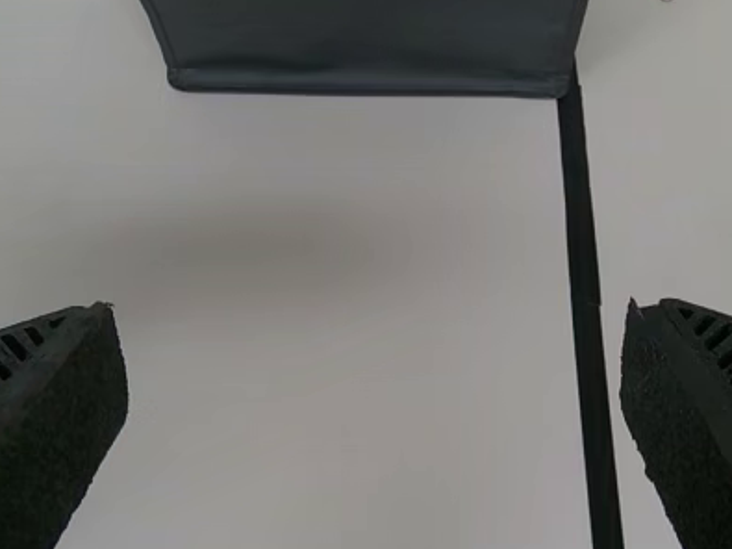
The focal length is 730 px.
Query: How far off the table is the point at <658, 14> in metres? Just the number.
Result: 0.000
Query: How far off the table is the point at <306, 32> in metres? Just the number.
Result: 0.053
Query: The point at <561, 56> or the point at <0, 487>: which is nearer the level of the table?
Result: point at <561, 56>
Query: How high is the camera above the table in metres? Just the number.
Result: 0.430
